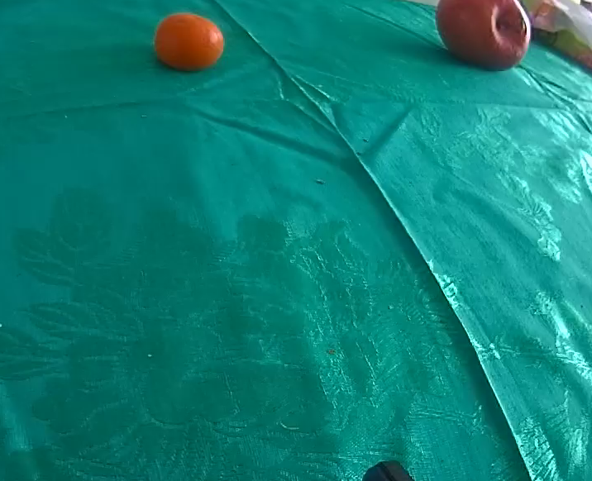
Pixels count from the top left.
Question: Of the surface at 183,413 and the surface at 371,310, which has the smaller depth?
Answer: The surface at 183,413 is nearer.

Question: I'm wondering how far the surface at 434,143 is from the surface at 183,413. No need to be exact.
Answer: It comes to 7 inches.

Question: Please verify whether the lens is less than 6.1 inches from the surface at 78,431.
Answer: Yes

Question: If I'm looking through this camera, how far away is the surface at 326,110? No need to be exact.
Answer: The camera is 9 inches from the surface at 326,110.

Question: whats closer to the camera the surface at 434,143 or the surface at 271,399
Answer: The surface at 271,399, by the look of it.

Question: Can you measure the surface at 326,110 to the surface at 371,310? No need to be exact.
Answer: ~5 inches

